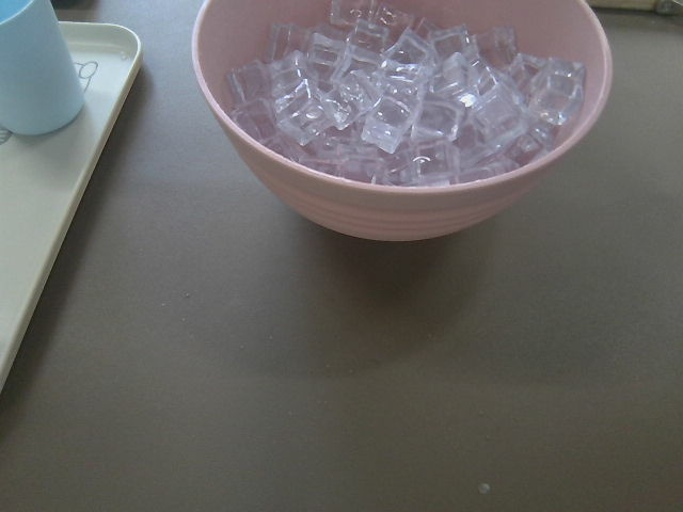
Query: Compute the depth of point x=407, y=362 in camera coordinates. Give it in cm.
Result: The picture puts point x=407, y=362 at a depth of 25.7 cm.
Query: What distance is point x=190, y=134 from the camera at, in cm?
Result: From the viewpoint of this photo, point x=190, y=134 is 33.4 cm away.
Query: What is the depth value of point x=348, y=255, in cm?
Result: The range from the camera to point x=348, y=255 is 28.9 cm.
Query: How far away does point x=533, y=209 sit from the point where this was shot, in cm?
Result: Point x=533, y=209 sits 30.7 cm from the camera.
